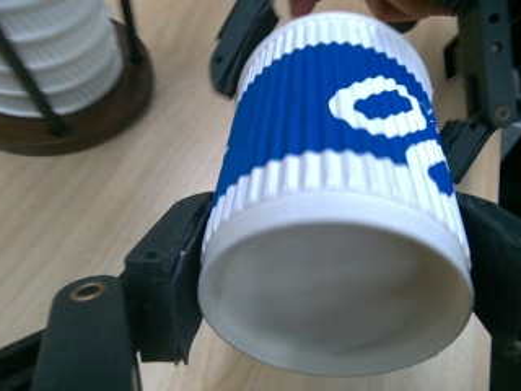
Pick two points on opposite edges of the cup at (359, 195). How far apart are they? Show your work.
Actual size ~ 4.9 cm
Endpoints: (219, 182), (457, 205)
Size in pixels = sqrt((457 - 219)**2 + (205 - 182)**2) = 239 px
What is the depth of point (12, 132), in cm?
17.7
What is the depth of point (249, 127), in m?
0.078
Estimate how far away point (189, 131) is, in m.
0.212
